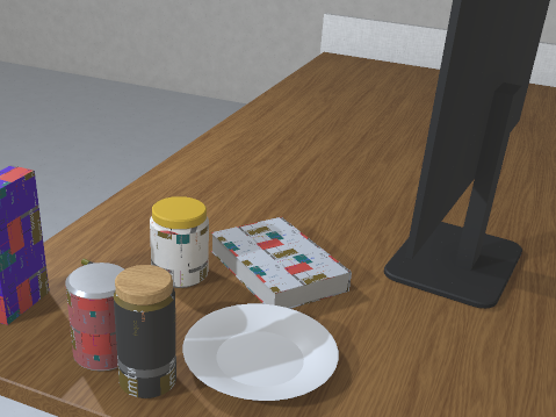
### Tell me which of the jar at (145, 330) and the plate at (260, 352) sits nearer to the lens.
jar

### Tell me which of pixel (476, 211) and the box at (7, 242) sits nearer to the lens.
box at (7, 242)

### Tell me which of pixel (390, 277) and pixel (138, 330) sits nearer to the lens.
pixel (138, 330)

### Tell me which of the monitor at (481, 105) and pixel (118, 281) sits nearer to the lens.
pixel (118, 281)

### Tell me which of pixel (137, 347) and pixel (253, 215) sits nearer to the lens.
pixel (137, 347)

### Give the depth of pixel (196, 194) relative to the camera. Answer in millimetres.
1250

